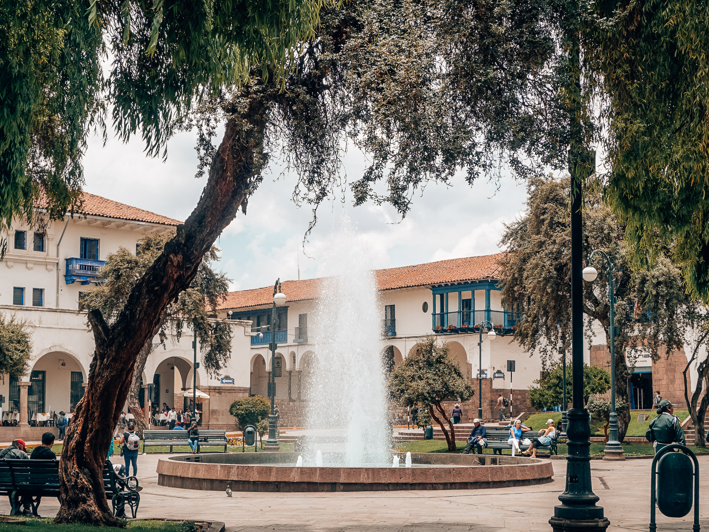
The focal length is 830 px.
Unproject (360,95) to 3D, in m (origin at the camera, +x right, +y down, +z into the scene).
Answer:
(0.07, -2.01, 9.78)

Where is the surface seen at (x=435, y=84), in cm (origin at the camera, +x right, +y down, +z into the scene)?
(92, -207, 949)

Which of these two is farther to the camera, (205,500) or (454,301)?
(454,301)

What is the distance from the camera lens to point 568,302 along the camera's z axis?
98.8 feet

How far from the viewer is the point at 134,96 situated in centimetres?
758

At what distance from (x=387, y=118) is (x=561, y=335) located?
22.8m

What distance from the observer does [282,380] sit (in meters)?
59.2

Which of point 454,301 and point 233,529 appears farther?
point 454,301

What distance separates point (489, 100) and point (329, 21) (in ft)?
7.23

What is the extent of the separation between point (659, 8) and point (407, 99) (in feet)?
9.01

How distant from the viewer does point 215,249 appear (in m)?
35.1

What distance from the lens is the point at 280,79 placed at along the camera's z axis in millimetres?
8648

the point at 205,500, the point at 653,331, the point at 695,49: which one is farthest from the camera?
the point at 653,331

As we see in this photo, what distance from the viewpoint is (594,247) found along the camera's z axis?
29689mm

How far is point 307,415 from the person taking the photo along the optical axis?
54577 millimetres

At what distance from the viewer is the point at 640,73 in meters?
8.63

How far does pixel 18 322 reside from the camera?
3592cm

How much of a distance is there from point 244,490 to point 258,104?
770 centimetres

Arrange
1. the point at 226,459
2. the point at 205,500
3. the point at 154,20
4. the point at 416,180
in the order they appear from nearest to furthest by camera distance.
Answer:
the point at 154,20, the point at 416,180, the point at 205,500, the point at 226,459

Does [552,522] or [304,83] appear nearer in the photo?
[552,522]

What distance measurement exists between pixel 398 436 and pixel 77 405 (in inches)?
1053

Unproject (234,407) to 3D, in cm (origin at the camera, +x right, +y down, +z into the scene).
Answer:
(-532, 628, 3683)

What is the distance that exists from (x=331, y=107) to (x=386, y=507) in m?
6.04
